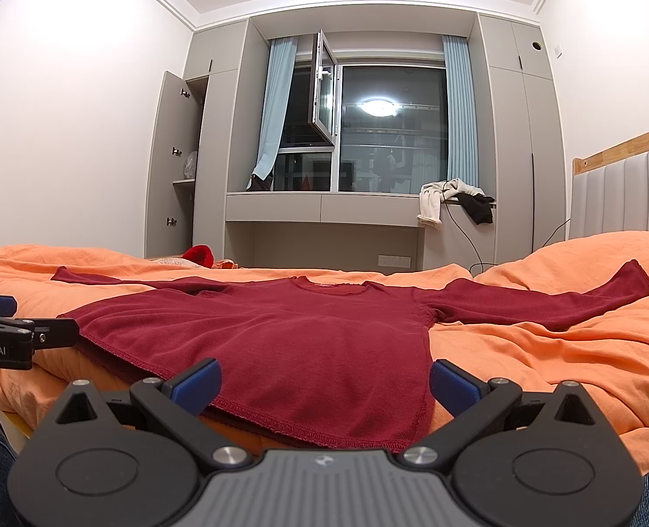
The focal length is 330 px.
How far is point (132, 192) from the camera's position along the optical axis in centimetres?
200.4

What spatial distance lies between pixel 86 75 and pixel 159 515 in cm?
234.9

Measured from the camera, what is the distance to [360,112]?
285.0cm

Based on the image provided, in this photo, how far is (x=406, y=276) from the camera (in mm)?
839

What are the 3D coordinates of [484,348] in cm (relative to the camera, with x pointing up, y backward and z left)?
(-8.8, -30.5, -16.9)

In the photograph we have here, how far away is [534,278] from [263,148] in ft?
7.950

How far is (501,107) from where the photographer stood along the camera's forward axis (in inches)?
72.31

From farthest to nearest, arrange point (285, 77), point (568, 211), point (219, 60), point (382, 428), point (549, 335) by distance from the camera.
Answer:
point (285, 77) → point (219, 60) → point (568, 211) → point (549, 335) → point (382, 428)

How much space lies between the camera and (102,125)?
5.348 ft

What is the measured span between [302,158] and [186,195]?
110.5 centimetres

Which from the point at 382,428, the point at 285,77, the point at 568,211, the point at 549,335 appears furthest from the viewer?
the point at 285,77

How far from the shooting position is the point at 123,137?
1.836 meters

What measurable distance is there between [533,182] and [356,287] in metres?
1.851

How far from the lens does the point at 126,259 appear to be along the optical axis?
32.62 inches

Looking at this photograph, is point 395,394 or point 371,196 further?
point 371,196

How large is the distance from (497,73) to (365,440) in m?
2.536

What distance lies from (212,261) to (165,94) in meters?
1.623

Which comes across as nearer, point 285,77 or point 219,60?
point 219,60

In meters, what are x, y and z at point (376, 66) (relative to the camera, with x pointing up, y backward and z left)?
(1.929, -2.731, -0.498)

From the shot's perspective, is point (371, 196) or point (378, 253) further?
point (378, 253)

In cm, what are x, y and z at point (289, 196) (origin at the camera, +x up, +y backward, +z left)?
(46.0, -217.8, 23.6)

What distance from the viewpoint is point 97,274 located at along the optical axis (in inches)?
26.72

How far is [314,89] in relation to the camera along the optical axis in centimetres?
220.7
